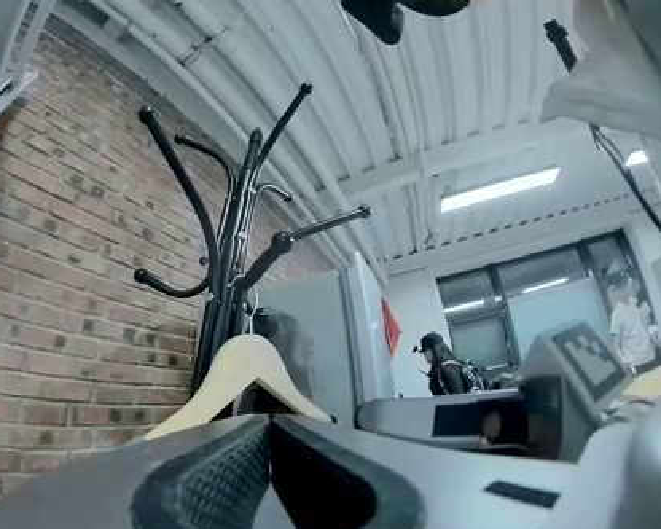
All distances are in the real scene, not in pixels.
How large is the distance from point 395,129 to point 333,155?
1.775 ft

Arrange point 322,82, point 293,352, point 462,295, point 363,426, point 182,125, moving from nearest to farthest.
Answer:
point 363,426, point 293,352, point 182,125, point 322,82, point 462,295

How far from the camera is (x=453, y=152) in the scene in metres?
2.013

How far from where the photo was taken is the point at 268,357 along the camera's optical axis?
9.61 inches

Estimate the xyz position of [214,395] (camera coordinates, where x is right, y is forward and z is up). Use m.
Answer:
(-0.095, 0.169, -0.113)

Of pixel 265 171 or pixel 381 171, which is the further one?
pixel 381 171

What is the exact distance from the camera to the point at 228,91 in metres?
1.019

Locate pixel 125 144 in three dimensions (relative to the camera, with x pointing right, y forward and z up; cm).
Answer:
(-74.3, 66.6, 49.9)

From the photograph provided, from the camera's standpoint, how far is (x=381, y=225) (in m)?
3.057

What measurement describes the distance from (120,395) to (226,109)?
53.71 inches

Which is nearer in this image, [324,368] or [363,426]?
[363,426]

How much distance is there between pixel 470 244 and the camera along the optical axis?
354.4 cm

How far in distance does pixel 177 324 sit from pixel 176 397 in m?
0.255

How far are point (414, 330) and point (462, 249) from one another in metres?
1.389

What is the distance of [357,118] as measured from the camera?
1760 mm

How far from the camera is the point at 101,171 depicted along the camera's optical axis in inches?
21.80

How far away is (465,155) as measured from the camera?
1971 millimetres

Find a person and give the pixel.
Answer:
(438, 357)
